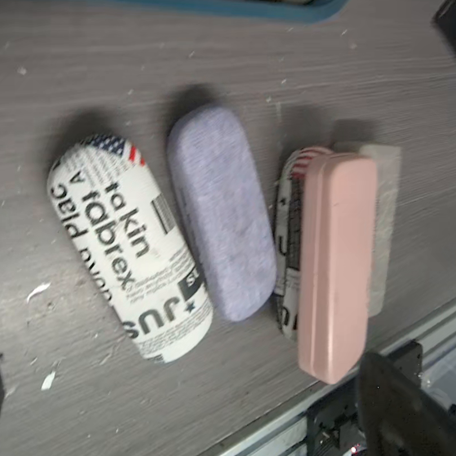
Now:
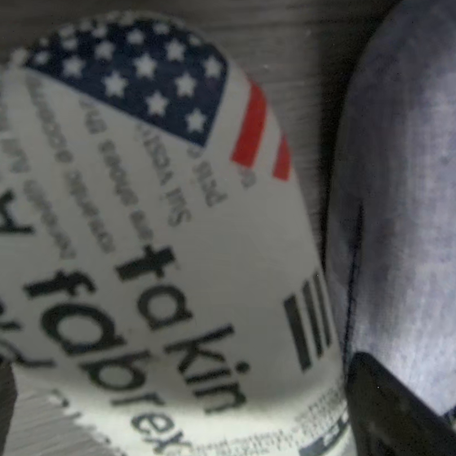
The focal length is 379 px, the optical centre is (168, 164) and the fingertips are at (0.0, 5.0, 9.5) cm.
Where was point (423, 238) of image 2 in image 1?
[194, 187]
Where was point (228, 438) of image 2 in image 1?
[148, 275]
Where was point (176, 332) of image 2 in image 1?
[122, 211]
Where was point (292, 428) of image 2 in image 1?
[170, 266]
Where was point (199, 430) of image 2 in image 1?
[136, 269]
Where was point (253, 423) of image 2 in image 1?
[155, 262]
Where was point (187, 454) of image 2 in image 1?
[134, 289]
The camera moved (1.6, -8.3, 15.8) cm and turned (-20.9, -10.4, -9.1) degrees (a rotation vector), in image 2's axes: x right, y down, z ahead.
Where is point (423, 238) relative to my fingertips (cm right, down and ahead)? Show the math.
Same point in image 1: (194, 187)
Lens distortion: small
Corrected for the turn = (194, 187) rotated by (20.9, 10.4, 9.1) degrees = (275, 54)
Disparity in y = 54 − 238 = -184 px
Pixels from centre = 54 − 164 = -110 px
Depth = (focal length × move down − pixels from centre × move ahead) ÷ disparity = (379 × (-8.3) − (-110) × 15.8) ÷ (-184) = (-3145.7 − (-1738)) ÷ (-184) = -1407.7 ÷ (-184) = 7.7 cm
Right of the camera = (x − centre x) × depth ÷ focal length = (423 − 168) × 7.7 ÷ 379 = 5.2 cm
Down from the camera = (y − centre y) × depth ÷ focal length = (238 − 164) × 7.7 ÷ 379 = 1.5 cm
Offset = (right, down, depth) − fingertips = (5.2, 1.5, 7.7) − (0.0, 5.0, 9.5) = (5.2, -3.5, -1.8) cm
Between the fingers? no
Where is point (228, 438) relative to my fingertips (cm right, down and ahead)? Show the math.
Same point in image 1: (148, 275)
Lens distortion: small
Corrected for the turn = (148, 275) rotated by (20.9, 10.4, 9.1) degrees = (211, 135)
Disparity in y = 135 − 438 = -303 px
Pixels from centre = 135 − 164 = -29 px
Depth = (focal length × move down − pixels from centre × move ahead) ÷ disparity = (379 × (-8.3) − (-29) × 15.8) ÷ (-303) = (-3145.7 − (-458.2)) ÷ (-303) = -2687.5 ÷ (-303) = 8.9 cm
Right of the camera ≈ 1.4 cm
Down from the camera ≈ 6.0 cm
Offset = (right, down, depth) − fingertips = (1.4, 6.0, 8.9) − (0.0, 5.0, 9.5) = (1.4, 1.0, -0.6) cm
Between the fingers? yes
